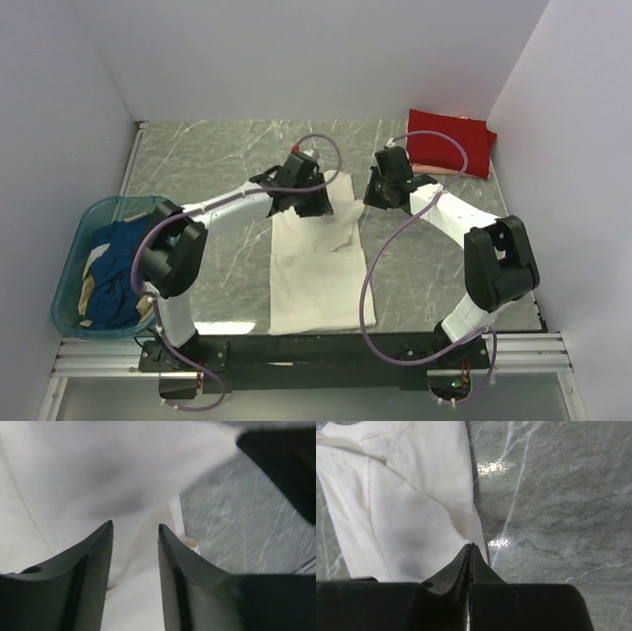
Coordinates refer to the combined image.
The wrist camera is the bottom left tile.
How far apart are the jaw tips and the cream-white t-shirt at (43, 445)?
Options: 0.092 m | 0.049 m
0.092 m
